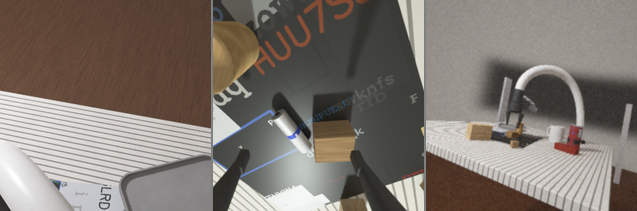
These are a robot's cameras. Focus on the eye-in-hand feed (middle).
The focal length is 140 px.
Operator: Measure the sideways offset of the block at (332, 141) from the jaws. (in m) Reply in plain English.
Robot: The side offset from the fingertips to the block at (332, 141) works out to 0.038 meters right.
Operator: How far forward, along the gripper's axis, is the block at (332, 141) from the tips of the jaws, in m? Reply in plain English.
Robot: The approach-axis offset between the TCP and the block at (332, 141) is 0.019 meters.
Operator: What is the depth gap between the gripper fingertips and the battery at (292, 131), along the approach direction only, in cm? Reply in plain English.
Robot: The approach depth from the fingertips to the battery at (292, 131) is about 3.3 centimeters.
